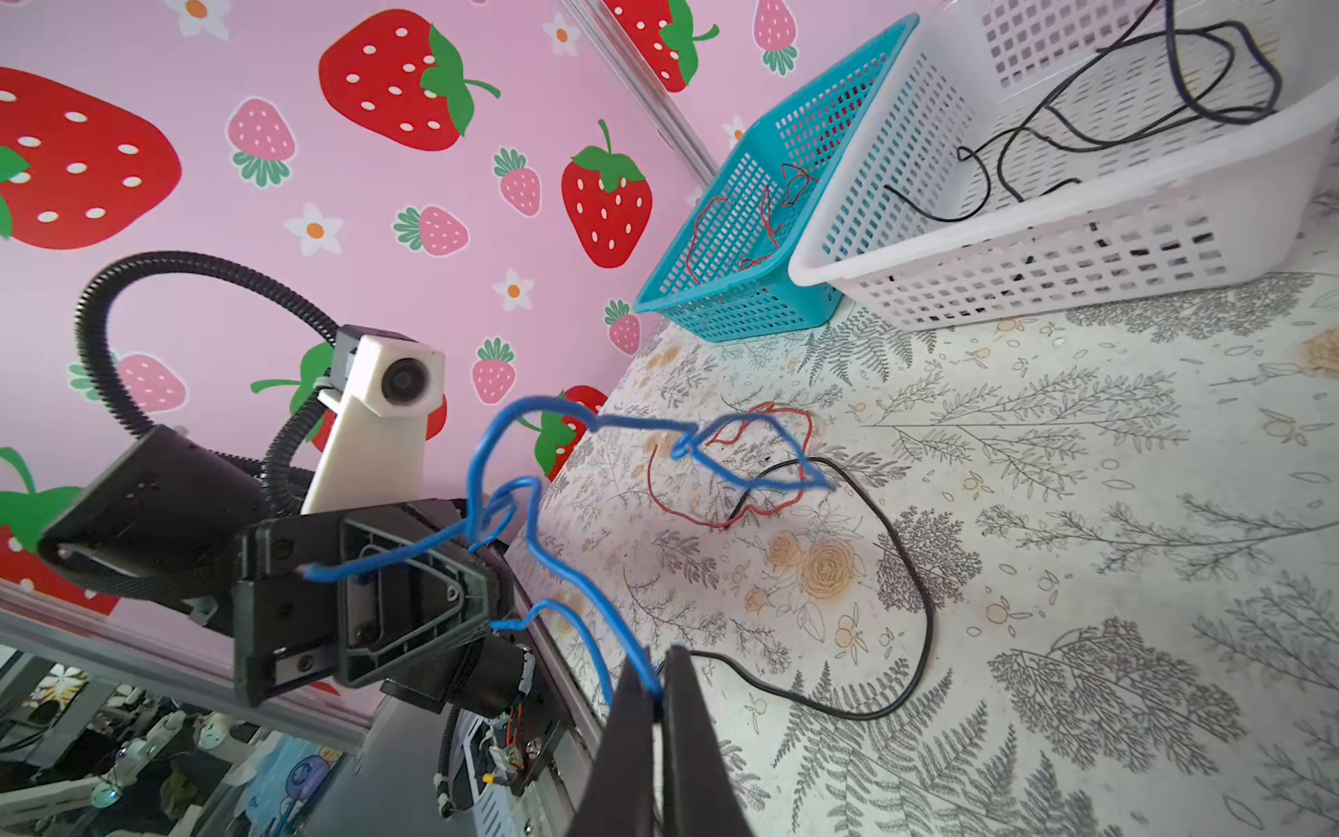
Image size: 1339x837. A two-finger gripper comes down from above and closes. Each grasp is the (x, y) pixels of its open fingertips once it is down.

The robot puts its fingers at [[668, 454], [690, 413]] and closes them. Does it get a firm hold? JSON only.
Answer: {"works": true}

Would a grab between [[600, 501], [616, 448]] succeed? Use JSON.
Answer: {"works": false, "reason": "misses"}

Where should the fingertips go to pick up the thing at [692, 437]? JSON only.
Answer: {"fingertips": [[669, 472], [695, 417]]}

